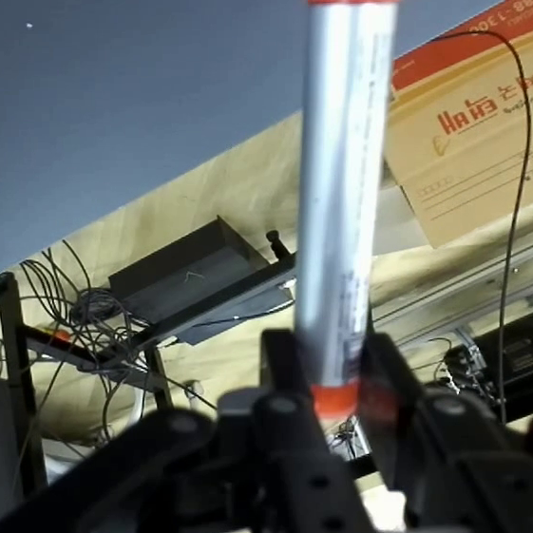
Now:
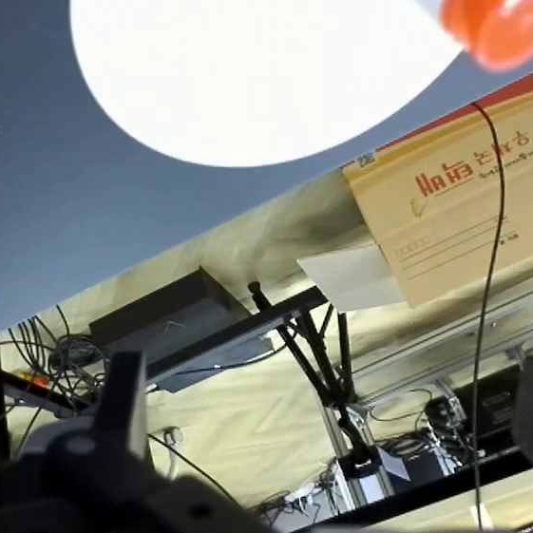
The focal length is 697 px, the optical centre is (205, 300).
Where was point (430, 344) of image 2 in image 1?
[450, 291]
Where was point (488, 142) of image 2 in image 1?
[513, 76]
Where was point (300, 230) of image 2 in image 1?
hidden
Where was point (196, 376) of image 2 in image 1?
[215, 328]
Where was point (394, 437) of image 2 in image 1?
hidden
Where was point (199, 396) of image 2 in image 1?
[219, 349]
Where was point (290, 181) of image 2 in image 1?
hidden
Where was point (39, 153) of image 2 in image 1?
[75, 54]
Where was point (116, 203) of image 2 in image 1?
[151, 111]
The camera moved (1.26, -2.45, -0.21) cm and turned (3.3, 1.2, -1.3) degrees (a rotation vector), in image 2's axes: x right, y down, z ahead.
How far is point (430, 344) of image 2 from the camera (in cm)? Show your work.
In image 1: (450, 291)
Lens distortion: small
With the camera's turn undone = (450, 291) rotated by (-3.3, -1.2, 1.3) degrees = (434, 336)
Parallax in y = 336 - 344 = -8 px, too small to triangulate
Depth ~ 251.5 cm
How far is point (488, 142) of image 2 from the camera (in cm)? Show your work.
In image 1: (513, 76)
Lens distortion: small
With the camera's turn undone = (513, 76) rotated by (-3.3, -1.2, 1.3) degrees = (495, 128)
Parallax in y = 128 - 142 = -14 px
Pixels from centre = 128 - 300 = -172 px
Depth = (focal length * move down - pixels from centre * move ahead) / parallax = (697 * (-2.45) - (-172) * (-0.21)) / (-14) = (-1707.65 - 36.12) / (-14) = -1743.77 / (-14) = 124.6 cm
